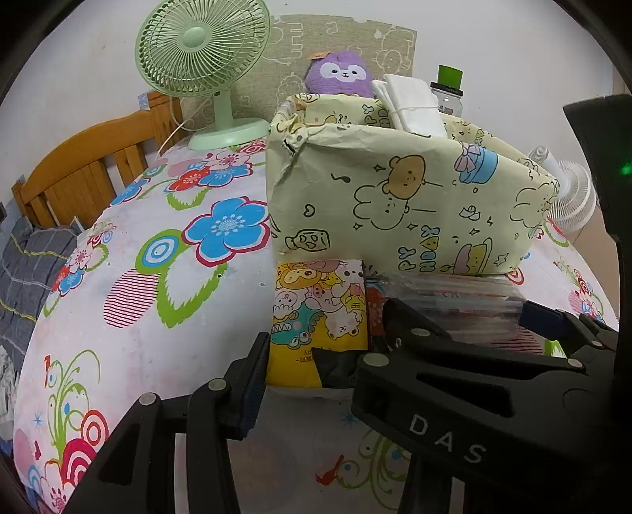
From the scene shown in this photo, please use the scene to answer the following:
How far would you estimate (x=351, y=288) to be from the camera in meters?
0.124

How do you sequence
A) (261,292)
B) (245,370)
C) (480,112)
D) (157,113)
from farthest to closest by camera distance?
(480,112), (157,113), (261,292), (245,370)

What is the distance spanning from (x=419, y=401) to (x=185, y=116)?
2.186 ft

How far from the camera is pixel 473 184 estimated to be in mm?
101

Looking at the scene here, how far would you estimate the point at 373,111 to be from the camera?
0.193 metres

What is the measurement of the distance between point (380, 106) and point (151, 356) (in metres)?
0.278

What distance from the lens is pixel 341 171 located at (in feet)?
0.308

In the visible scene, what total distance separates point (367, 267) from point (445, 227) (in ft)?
0.172

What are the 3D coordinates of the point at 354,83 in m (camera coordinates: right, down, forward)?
(0.069, -0.364, 0.350)

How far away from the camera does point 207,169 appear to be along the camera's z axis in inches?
11.44

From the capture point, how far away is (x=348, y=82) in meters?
0.347

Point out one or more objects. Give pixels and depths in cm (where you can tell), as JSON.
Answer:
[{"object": "purple plush toy", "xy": [342, 75], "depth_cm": 34.5}, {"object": "yellow cartoon-printed packet", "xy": [320, 316], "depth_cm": 11.3}, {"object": "green desk fan", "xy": [204, 44]}, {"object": "flowered tablecloth", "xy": [130, 301], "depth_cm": 14.3}]

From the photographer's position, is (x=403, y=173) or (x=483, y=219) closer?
(x=403, y=173)

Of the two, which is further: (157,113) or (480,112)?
(480,112)

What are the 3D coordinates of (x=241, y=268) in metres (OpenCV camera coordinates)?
(-0.055, -0.005, 0.167)

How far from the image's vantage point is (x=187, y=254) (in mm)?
176

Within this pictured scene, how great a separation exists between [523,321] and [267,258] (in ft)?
0.609

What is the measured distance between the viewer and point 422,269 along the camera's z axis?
150mm
